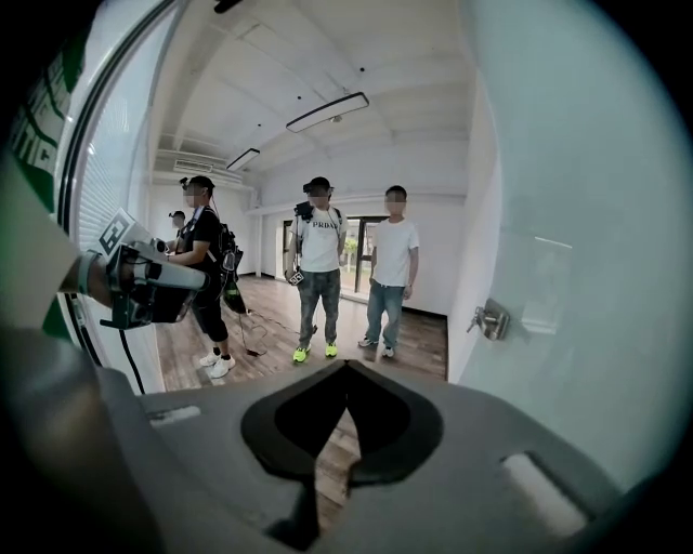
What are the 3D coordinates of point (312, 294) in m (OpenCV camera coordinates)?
(-0.326, 0.149, 1.424)

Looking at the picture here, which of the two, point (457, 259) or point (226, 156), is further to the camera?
point (226, 156)

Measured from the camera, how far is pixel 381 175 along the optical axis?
261.6cm

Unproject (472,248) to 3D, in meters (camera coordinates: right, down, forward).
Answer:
(1.162, -0.281, 1.318)

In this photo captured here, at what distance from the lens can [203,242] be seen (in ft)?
2.817

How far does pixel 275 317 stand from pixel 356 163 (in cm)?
316.0

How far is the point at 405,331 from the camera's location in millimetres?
2256

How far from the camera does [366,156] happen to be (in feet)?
8.766

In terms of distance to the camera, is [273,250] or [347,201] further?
[273,250]

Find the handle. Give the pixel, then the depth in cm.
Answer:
(493, 319), 33.4 cm

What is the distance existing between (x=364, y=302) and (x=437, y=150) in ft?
10.038

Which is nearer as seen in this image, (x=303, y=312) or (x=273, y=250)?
(x=303, y=312)

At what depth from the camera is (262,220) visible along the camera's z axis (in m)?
4.632

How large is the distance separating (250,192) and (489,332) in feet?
19.265

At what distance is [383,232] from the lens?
151.4 centimetres

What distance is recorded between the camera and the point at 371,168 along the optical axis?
2.677 meters

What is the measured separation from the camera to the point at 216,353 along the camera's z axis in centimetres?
129.1

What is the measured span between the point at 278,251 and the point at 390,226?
3.951 meters
